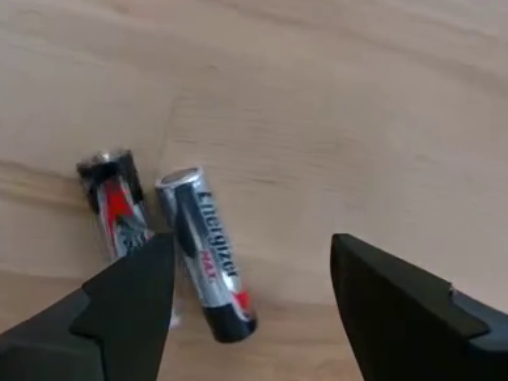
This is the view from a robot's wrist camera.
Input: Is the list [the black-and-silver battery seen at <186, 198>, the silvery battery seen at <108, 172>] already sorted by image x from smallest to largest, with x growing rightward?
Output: No
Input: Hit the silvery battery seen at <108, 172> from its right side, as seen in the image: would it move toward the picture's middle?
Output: No
